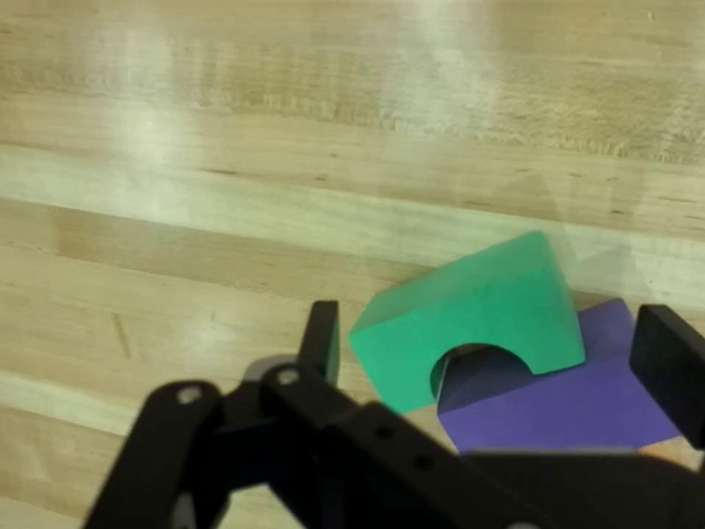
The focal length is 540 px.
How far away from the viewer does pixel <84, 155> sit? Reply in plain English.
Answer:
Looks like 24.7 cm.
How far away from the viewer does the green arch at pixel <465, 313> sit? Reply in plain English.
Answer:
Looks like 17.8 cm.
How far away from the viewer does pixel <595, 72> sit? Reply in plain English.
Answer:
Looks like 17.4 cm.
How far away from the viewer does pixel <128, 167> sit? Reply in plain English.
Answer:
Looks like 24.3 cm.
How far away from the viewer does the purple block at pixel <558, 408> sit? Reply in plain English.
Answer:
Looks like 17.8 cm.
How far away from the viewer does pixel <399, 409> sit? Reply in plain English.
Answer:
Looks like 20.0 cm.
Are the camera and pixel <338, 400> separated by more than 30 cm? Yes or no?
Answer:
no
